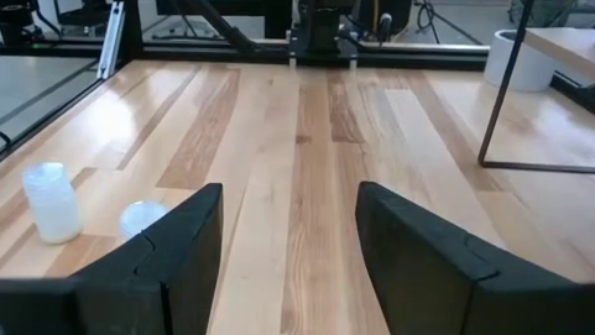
- From the image, estimate how long the small bottle seen at (x=48, y=192) really is. Tell me briefly.
- The estimated length of the small bottle seen at (x=48, y=192) is 6.6 cm.
- How far is the small bottle seen at (x=48, y=192) from where the picture was taken? Tell me briefly.
- From the viewpoint of this photo, the small bottle seen at (x=48, y=192) is 30.5 cm away.
